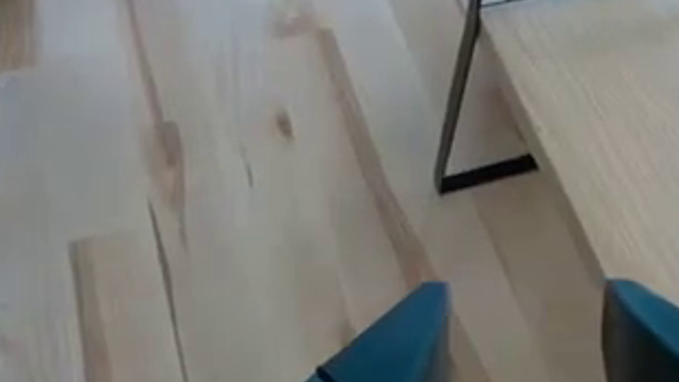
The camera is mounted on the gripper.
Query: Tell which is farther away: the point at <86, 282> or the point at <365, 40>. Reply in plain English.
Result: The point at <365, 40> is more distant.
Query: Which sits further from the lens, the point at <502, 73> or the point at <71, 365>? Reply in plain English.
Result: The point at <71, 365> is further.
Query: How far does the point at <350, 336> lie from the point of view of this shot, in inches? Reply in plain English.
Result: Looks like 14.9 inches.
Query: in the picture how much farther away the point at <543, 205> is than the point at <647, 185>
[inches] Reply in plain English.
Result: Looks like 6.4 inches.
